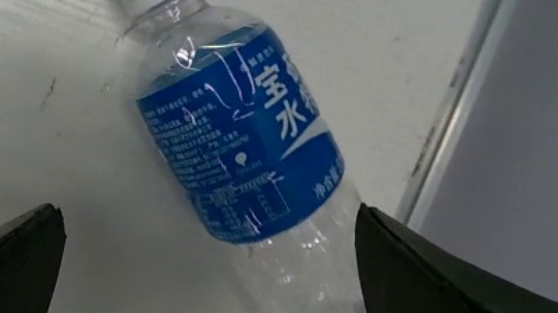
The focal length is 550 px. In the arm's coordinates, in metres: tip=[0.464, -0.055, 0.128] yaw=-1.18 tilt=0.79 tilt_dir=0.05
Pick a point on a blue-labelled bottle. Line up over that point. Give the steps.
Blue-labelled bottle: pixel (241, 134)
Going straight down, the gripper lands at: (140, 157)
Offset right in the image ≈ 0.025 m
Offset up in the image ≈ 0.017 m
Image right, in the arm's axes = (cos(yaw), sin(yaw)) = (cos(-1.18), sin(-1.18)) = (0.381, -0.925)
Image up, in the arm's axes = (-sin(yaw), cos(yaw)) = (0.925, 0.381)
Move = offset right × image right + offset up × image up = 0.025 × (0.381, -0.925) + 0.017 × (0.925, 0.381) = (0.025, -0.017) m
Goal = tip + move = (0.464, -0.055) + (0.025, -0.017) = (0.489, -0.072) m
Length of the move = √(0.025² + (-0.017)²) = 0.030 m
Lined up before moving (within 0.02 m)? 0.030 ≥ 0.02, so no
